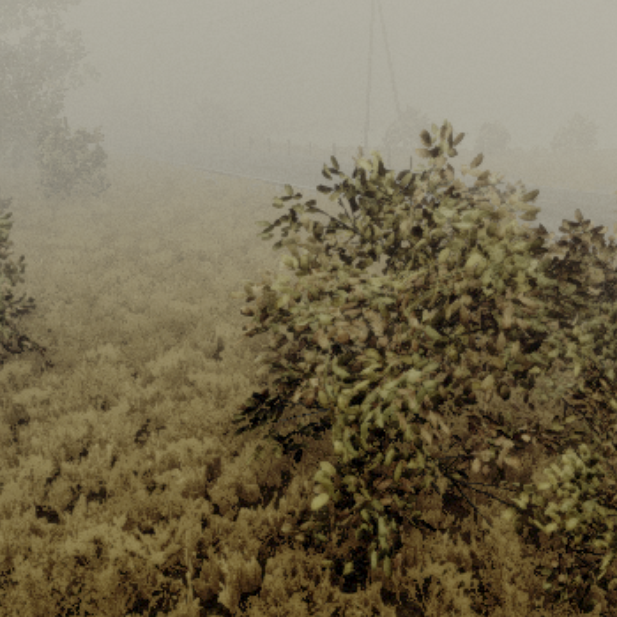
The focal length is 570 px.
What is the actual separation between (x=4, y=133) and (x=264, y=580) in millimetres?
33287

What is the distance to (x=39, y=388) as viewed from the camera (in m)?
8.40

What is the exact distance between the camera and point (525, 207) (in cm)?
468

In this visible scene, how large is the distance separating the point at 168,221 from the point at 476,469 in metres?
15.2

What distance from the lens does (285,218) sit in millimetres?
5469

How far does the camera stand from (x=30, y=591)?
190 inches

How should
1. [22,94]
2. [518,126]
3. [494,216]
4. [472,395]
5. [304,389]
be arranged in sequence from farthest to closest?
[518,126], [22,94], [472,395], [304,389], [494,216]

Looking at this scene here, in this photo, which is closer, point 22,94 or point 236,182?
point 236,182

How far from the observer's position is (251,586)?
5.15 m

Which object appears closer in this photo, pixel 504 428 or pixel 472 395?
pixel 472 395

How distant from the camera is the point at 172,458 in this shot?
6731mm

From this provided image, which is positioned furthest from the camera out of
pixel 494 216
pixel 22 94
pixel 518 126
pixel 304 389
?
pixel 518 126

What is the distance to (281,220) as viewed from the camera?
214 inches

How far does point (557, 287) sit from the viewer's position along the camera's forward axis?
5.63m

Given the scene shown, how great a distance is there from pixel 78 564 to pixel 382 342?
3.38m

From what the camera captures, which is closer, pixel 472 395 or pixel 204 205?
pixel 472 395

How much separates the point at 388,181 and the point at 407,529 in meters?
3.40

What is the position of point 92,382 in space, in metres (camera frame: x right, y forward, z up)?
(-3.08, 8.20, -1.05)

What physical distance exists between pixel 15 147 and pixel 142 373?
29.4m
